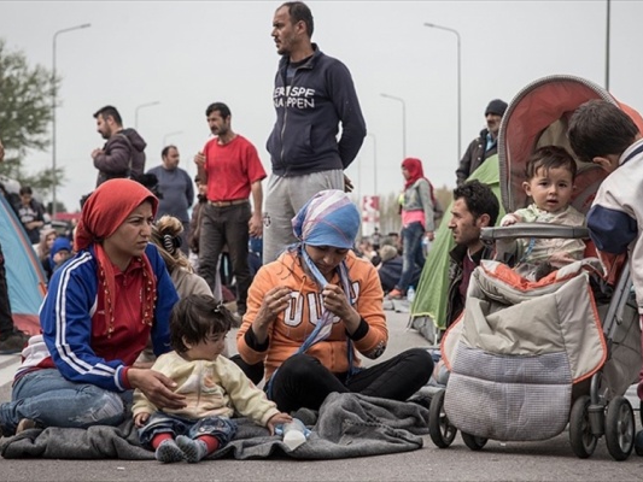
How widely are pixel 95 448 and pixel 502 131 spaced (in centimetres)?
248

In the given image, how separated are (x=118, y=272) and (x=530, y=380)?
6.24 ft

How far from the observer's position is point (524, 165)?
6.94 m

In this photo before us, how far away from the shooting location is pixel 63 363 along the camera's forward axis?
6124mm

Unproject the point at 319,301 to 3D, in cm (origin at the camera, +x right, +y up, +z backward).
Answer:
(-1, -28, -669)

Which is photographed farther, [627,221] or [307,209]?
[307,209]

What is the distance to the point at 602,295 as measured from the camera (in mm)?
6044

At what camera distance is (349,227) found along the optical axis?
21.6ft

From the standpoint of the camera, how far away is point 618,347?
595cm

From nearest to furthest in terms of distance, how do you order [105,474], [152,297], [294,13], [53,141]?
1. [105,474]
2. [152,297]
3. [294,13]
4. [53,141]

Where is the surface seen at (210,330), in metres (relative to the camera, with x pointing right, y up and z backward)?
(-0.46, -0.38, -6.05)

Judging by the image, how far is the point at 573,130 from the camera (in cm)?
585

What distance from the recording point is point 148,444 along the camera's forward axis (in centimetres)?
587

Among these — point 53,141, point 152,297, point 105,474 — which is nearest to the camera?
point 105,474

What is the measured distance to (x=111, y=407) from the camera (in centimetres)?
609

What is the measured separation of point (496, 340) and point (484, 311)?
231mm

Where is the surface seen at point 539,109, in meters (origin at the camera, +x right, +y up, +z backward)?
(1.04, 0.63, -6.86)

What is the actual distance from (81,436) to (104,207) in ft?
3.36

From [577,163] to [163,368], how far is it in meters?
2.23

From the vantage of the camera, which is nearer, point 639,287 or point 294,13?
point 639,287

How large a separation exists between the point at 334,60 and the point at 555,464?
4.49m

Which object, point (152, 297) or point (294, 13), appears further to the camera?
point (294, 13)

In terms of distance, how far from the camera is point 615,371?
231 inches
